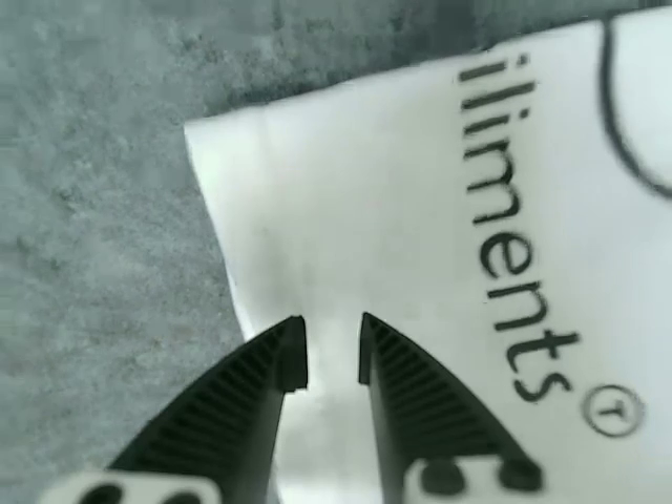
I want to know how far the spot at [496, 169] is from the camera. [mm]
121 mm

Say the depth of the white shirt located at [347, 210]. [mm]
127 mm

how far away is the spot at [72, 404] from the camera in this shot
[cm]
14.2 cm

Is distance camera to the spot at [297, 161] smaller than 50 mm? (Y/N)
N

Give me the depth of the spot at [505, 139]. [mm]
120 mm

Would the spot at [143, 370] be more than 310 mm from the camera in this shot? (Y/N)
N

